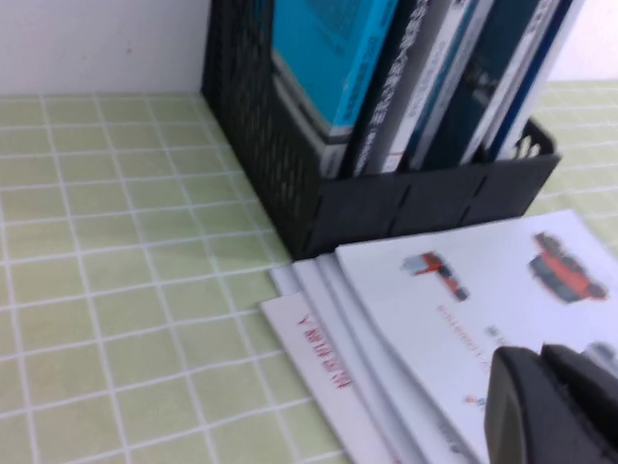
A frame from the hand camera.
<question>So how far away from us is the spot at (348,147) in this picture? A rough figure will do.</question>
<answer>18 inches</answer>
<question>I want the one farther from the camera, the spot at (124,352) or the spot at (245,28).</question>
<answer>the spot at (245,28)</answer>
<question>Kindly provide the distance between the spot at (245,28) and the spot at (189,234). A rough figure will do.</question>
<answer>8 inches</answer>
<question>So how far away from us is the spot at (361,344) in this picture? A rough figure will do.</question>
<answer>18 inches</answer>
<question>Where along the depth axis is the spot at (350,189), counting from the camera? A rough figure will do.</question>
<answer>18 inches</answer>
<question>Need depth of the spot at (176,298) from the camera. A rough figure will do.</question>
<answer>18 inches</answer>
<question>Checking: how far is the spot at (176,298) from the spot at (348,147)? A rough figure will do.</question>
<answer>7 inches</answer>
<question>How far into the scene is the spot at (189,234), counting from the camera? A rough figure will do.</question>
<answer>20 inches</answer>
